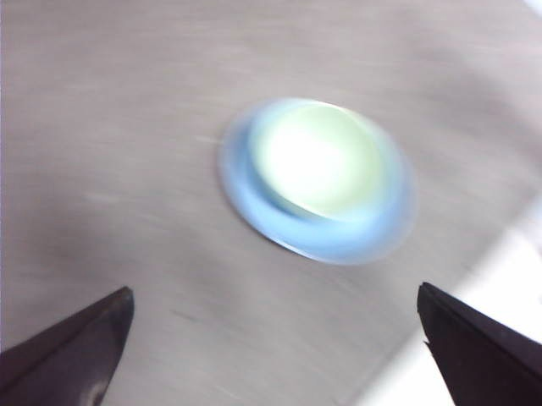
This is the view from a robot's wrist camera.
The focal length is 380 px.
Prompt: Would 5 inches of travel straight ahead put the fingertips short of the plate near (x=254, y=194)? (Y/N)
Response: Y.

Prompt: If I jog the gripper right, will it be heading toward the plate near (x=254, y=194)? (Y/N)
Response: N.

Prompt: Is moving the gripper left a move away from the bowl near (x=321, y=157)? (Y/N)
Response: Y.

